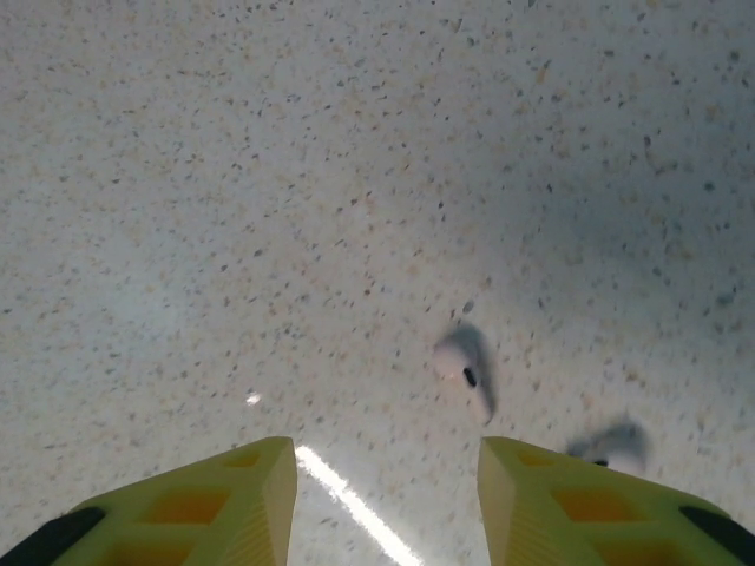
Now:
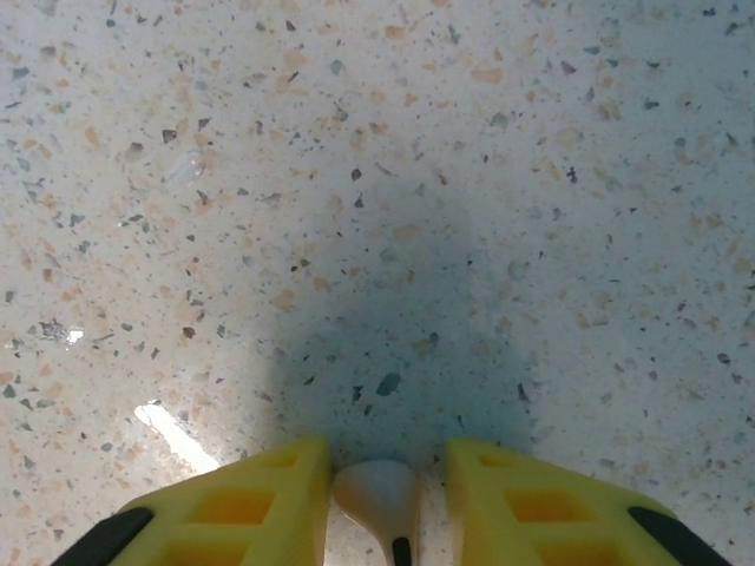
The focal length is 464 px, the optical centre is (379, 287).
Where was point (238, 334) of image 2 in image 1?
[391, 290]
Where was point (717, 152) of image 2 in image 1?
[627, 163]
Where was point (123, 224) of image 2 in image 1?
[335, 245]
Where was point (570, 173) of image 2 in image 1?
[548, 187]
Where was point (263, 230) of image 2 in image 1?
[399, 238]
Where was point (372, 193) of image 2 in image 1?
[449, 213]
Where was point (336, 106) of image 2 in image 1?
[428, 176]
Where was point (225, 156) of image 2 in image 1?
[379, 207]
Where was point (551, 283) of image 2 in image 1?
[547, 243]
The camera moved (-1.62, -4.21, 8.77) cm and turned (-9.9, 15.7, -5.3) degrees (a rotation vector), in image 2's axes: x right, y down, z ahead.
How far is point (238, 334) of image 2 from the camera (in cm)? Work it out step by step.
Same point in image 1: (391, 290)
Lens distortion: small
Corrected for the turn = (391, 290) rotated by (9.9, -15.7, 5.3) degrees = (264, 203)
Disparity in y = 203 - 334 = -131 px
Pixels from centre = 203 - 287 = -84 px
Depth = (focal length * move down - pixels from centre * move ahead) / disparity = (464 * (-4.21) - (-84) * 8.77) / (-131) = (-1953.44 - (-736.68)) / (-131) = -1216.76 / (-131) = 9.3 cm
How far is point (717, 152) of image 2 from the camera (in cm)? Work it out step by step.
Same point in image 1: (627, 163)
Lens distortion: small
Corrected for the turn = (627, 163) rotated by (9.9, -15.7, 5.3) degrees = (503, 107)
Disparity in x = 503 - 717 = -214 px
Pixels from centre = 503 - 379 = 124 px
Depth = (focal length * move right - pixels from centre * move ahead) / disparity = (464 * (-1.62) - 124 * 8.77) / (-214) = (-751.68 - 1087.48) / (-214) = -1839.16 / (-214) = 8.6 cm
